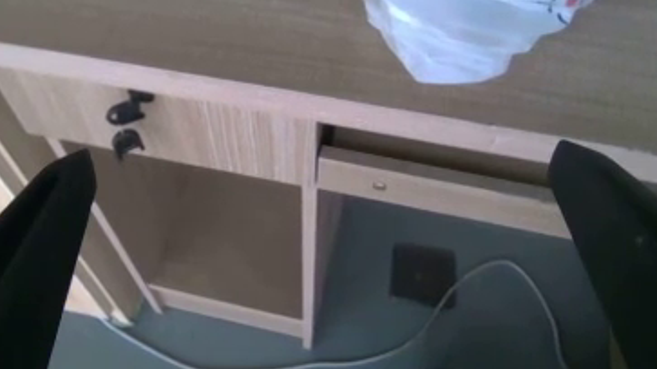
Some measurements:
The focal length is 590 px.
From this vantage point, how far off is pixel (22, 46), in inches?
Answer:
16.7 inches
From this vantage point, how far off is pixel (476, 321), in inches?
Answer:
42.6 inches
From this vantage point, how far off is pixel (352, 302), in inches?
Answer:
42.9 inches
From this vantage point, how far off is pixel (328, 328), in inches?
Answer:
41.9 inches
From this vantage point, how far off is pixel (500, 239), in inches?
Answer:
46.3 inches
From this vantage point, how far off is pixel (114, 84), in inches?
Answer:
17.4 inches
